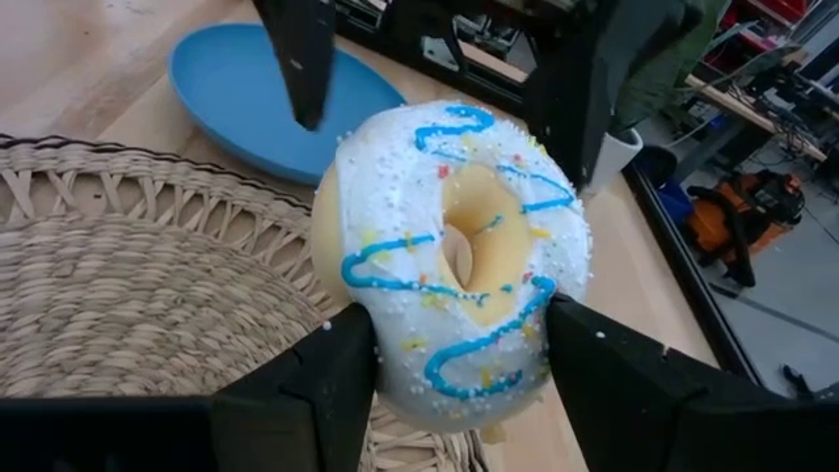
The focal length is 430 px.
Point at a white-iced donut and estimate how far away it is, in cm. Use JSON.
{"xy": [438, 165], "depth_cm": 10.3}
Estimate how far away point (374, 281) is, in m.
0.089
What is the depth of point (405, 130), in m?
0.104
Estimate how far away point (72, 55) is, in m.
0.296
